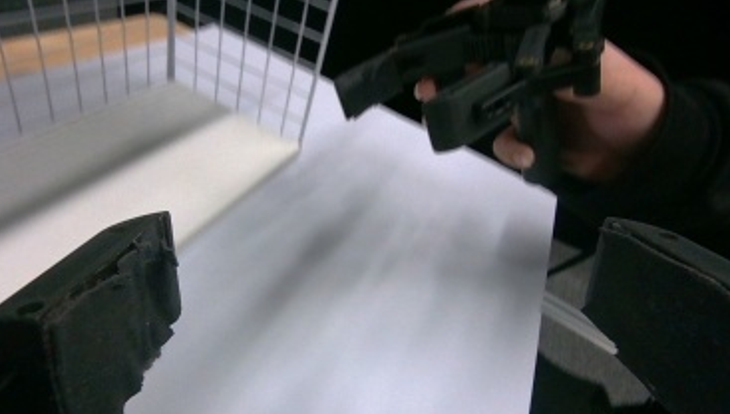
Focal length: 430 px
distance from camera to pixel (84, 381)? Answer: approximately 5.9 cm
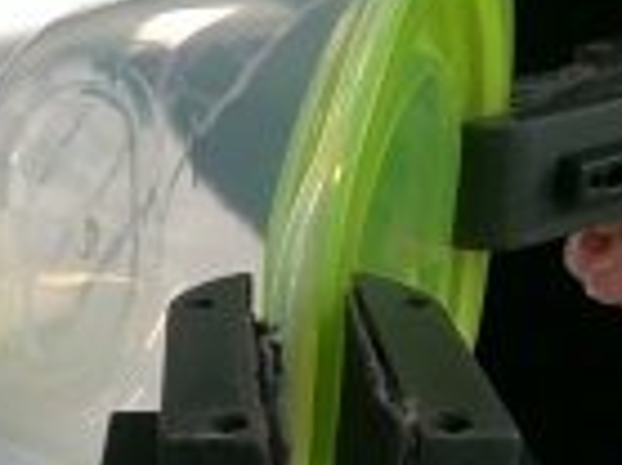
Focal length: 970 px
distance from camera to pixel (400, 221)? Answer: approximately 16.9 cm
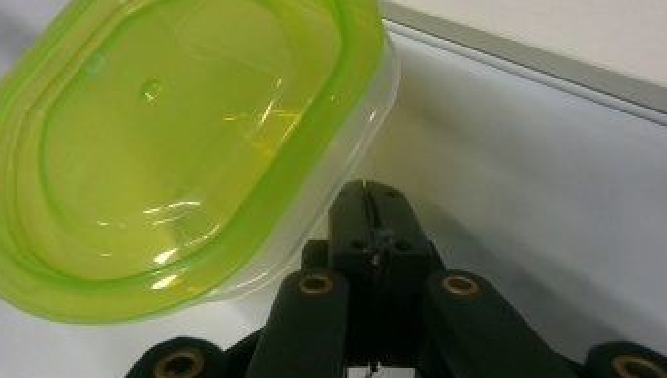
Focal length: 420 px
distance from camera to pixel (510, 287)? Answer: approximately 11.1 cm
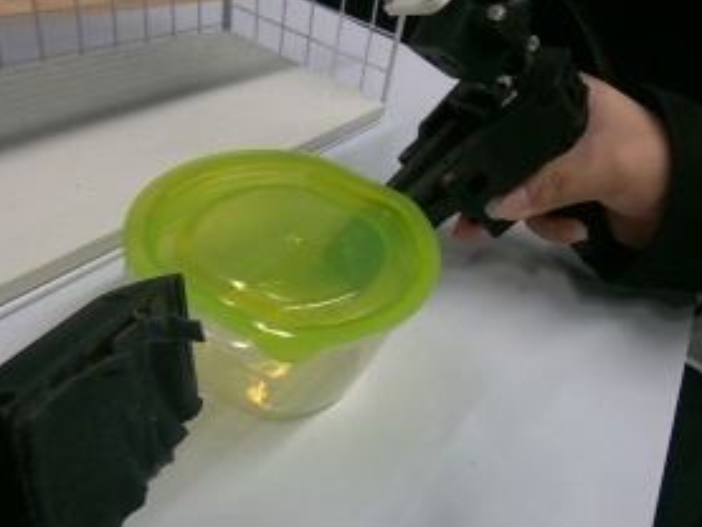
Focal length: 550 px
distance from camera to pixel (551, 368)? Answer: approximately 25.2 cm
